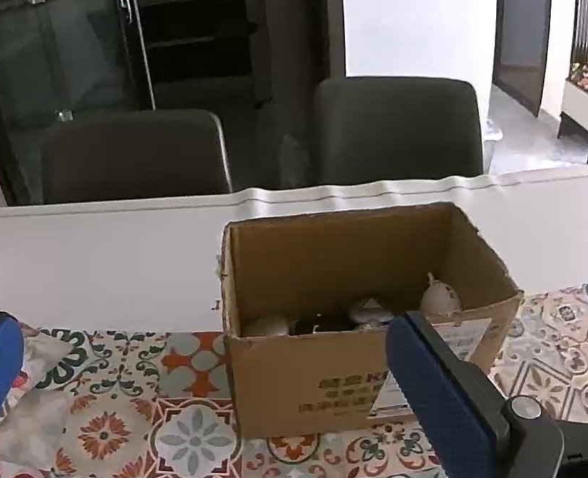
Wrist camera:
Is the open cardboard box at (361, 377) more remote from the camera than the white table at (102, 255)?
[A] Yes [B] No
[B] No
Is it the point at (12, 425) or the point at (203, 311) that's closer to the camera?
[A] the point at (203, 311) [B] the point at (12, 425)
[B] the point at (12, 425)
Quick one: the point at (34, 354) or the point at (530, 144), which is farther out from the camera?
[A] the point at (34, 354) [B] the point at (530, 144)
[B] the point at (530, 144)
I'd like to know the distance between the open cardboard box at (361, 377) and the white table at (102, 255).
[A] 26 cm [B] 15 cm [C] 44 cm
[C] 44 cm
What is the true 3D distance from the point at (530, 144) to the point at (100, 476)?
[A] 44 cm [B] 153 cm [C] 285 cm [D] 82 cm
[C] 285 cm
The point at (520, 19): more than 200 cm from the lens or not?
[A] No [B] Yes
[B] Yes
